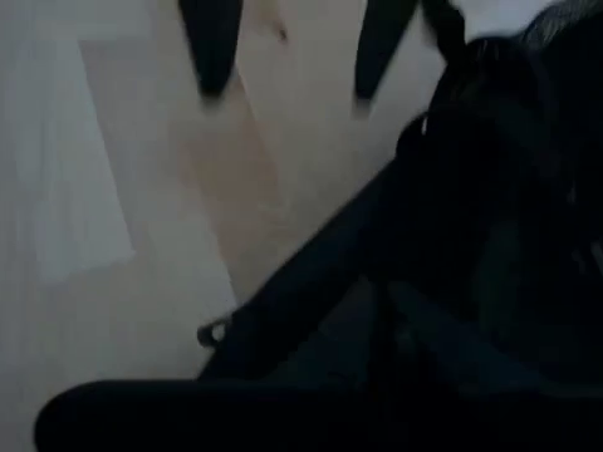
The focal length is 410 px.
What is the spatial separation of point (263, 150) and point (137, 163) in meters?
0.072

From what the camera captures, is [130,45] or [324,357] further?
[130,45]

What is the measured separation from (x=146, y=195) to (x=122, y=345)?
0.264 ft

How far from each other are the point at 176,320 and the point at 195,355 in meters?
0.021

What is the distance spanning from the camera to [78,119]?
0.790 feet

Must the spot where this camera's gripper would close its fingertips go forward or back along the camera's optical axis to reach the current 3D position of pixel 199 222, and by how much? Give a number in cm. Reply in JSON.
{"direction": "forward", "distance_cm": 12.8}

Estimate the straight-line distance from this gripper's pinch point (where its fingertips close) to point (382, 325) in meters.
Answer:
0.024

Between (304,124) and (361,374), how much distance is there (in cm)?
22.4

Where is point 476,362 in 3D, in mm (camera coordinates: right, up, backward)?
(27, -21, -60)

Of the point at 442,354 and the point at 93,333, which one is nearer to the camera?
the point at 442,354

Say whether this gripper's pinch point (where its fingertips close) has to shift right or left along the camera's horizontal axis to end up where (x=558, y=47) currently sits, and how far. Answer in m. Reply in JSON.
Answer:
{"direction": "right", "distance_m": 0.121}

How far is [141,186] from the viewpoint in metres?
0.236

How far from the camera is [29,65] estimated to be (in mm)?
246

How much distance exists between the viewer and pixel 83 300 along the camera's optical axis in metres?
0.214

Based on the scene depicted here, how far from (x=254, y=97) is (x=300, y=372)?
23.2 centimetres

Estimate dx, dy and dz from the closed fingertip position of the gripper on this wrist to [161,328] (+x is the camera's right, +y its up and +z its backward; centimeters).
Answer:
(-9.2, -3.4, -10.9)

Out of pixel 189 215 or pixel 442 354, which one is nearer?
pixel 442 354

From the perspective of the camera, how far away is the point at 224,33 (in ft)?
0.441

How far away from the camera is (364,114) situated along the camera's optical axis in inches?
10.88

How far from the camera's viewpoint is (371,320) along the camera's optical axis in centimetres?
7.9

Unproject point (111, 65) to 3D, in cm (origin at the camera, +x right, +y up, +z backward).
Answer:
(-11.3, 9.6, -25.4)

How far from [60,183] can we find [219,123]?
0.092 meters

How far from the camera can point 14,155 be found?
0.229m

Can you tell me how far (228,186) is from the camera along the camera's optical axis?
245 millimetres

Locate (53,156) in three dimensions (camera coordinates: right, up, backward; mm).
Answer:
(-133, 38, -233)
